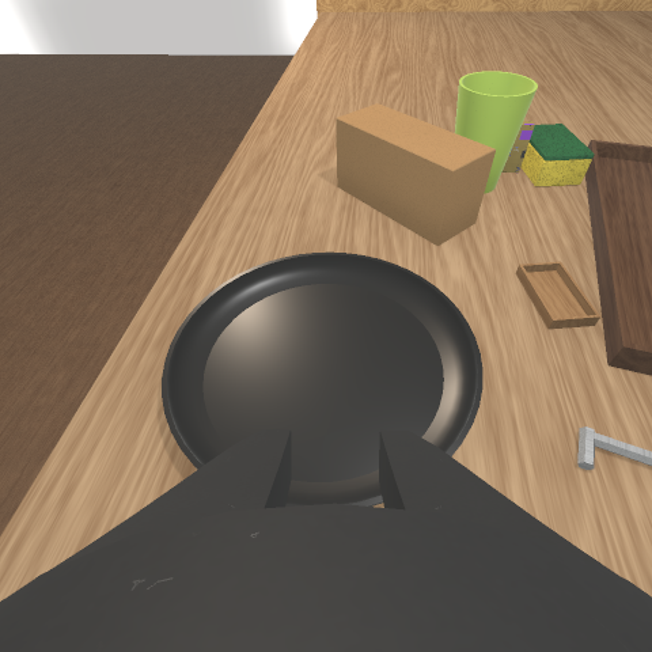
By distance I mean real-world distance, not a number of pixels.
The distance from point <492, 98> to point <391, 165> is 11.7 cm.
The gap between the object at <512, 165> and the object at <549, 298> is 19.6 cm.
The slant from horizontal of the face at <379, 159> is 90 deg.
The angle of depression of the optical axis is 48 deg.
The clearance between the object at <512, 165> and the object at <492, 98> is 1.5 cm.
